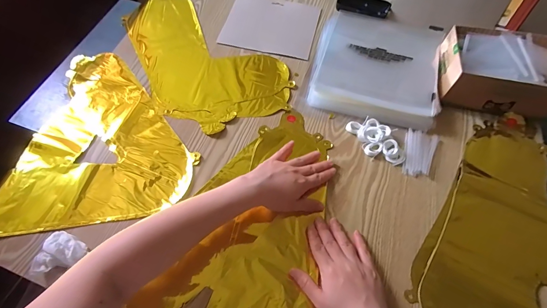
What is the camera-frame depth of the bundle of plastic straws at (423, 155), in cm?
47.0
